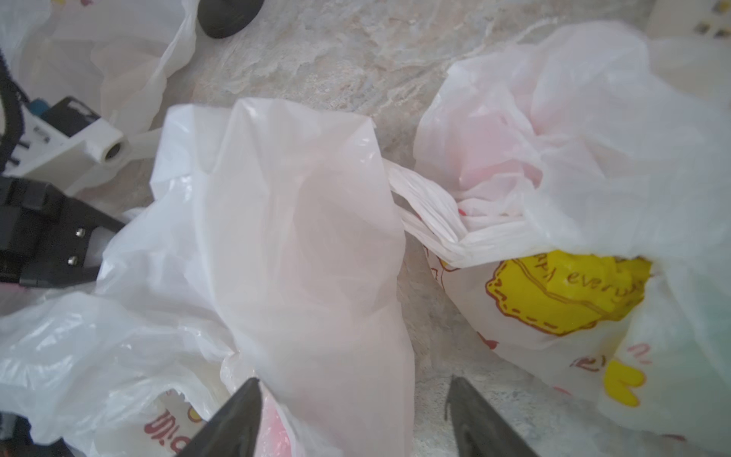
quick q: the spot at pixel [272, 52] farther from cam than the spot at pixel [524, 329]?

yes

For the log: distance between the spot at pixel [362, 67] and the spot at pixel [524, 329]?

about 307 mm

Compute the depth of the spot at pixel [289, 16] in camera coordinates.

about 384 mm

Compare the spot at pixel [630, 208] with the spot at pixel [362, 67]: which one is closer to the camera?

the spot at pixel [630, 208]

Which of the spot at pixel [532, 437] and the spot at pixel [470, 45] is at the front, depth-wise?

the spot at pixel [532, 437]

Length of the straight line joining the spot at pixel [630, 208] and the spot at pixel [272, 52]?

about 425 mm

